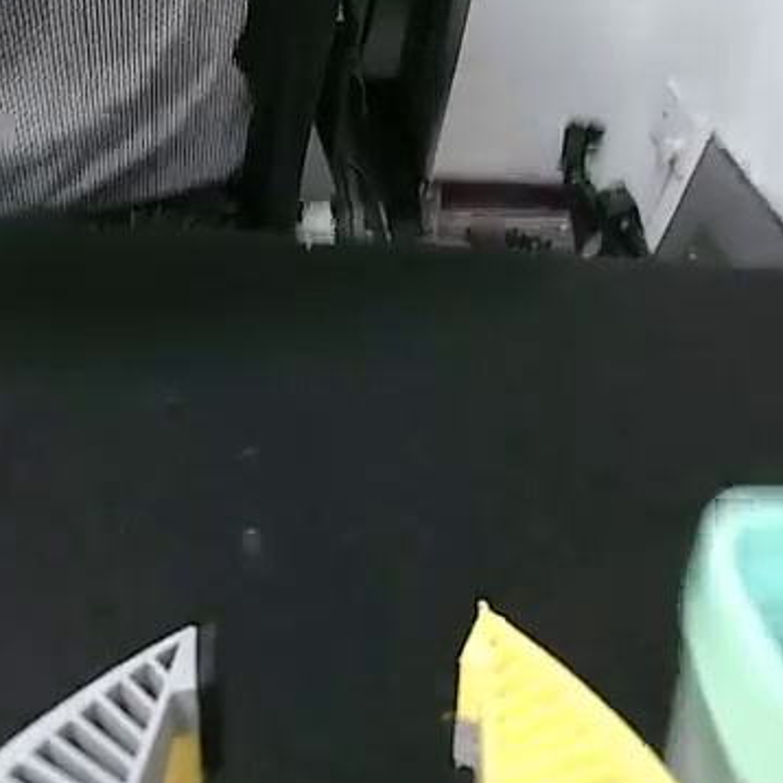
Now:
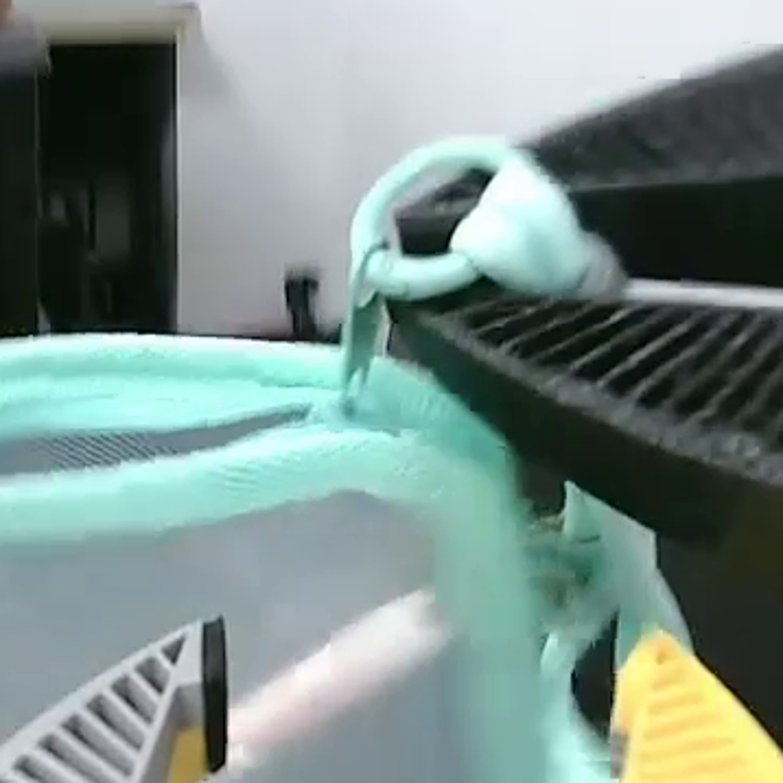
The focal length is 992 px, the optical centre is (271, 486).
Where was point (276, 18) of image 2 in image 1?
out of view
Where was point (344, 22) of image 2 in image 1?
out of view
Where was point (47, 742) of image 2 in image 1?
on the gripper
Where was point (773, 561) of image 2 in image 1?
on the gripper
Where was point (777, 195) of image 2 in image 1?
out of view
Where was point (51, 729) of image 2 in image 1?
on the gripper
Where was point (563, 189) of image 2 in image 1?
out of view
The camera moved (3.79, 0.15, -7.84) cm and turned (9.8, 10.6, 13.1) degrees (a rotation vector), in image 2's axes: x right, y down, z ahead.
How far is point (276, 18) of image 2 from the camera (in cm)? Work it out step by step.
In image 1: out of view, so can't triangulate
Estimated depth ≈ 144.0 cm
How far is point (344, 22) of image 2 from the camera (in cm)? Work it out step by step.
In image 1: out of view, so can't triangulate
Estimated depth ≈ 139.5 cm
